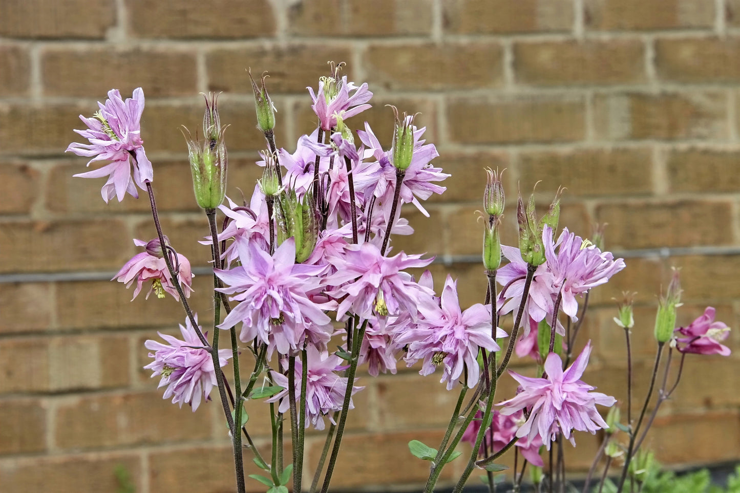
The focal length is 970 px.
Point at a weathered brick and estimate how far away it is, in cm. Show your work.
Pixel: (128, 421)
Opposite edges: (56, 423), (219, 409)
Size in pixels = sqrt((219 - 56)^2 + (423 - 409)^2) = 164 px
Physical size: about 19.3 cm
Depth = focal length * physical size / size in pixels = 970 * 19.3 / 164 = 114.2 cm
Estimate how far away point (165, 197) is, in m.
1.12
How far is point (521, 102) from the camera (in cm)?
117.5
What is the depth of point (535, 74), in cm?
117.6
